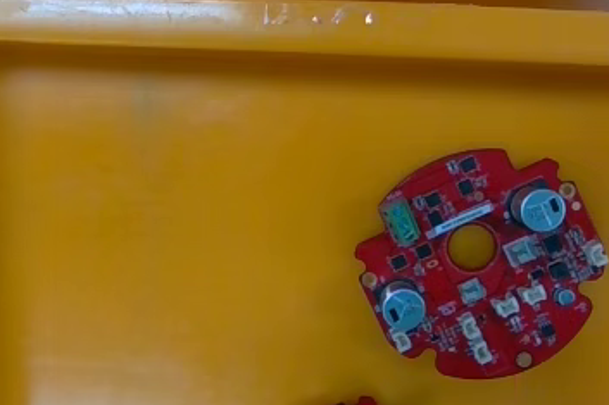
> the red circuit board at column 532, row 297, width
[cm] Just the number.
9.0
